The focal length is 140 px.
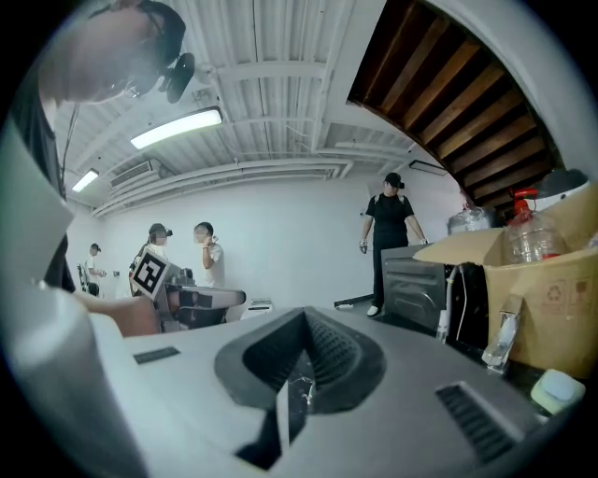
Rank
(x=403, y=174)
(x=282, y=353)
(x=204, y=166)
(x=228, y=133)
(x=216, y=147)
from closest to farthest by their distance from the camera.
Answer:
(x=282, y=353) < (x=228, y=133) < (x=216, y=147) < (x=204, y=166) < (x=403, y=174)

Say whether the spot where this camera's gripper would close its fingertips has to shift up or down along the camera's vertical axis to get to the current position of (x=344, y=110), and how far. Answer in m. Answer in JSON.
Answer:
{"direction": "up", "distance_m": 1.465}

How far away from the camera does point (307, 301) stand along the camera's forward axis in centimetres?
210.4

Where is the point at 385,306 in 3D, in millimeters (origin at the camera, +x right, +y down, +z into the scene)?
(628, 525, 917)

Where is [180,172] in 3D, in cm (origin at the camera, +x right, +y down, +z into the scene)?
(-228.9, -123.1, 203.5)

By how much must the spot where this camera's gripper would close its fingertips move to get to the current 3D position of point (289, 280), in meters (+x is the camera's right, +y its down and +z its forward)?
(-0.196, 0.616, 2.020)

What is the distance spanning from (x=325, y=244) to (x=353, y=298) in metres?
1.03

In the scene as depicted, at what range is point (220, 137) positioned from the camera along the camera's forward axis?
1.61 meters

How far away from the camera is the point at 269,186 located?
2.35 m

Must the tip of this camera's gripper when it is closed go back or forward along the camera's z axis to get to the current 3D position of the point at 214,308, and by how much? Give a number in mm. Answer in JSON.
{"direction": "forward", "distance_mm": 94}

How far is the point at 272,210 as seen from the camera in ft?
7.49

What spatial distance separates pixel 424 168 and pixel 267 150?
303.9cm

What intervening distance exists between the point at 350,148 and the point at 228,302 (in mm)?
2340

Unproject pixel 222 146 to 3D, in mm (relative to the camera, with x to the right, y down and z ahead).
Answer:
(-1212, -1396, 1768)

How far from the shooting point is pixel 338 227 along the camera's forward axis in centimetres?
234.3

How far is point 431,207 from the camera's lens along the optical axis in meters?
2.67

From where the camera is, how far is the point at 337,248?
228.0 centimetres

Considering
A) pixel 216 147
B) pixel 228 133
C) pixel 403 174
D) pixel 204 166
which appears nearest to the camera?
pixel 228 133

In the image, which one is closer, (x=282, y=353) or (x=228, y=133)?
(x=282, y=353)

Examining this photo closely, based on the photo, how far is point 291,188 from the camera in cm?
238.0

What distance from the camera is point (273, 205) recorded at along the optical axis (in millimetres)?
2299

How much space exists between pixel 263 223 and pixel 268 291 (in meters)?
1.08

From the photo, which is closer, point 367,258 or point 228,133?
point 228,133

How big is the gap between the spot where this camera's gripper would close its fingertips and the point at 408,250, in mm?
871

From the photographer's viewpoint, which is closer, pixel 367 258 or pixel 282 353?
pixel 282 353

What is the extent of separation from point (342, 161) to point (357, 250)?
1.47 meters

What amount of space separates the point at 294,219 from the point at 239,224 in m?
0.91
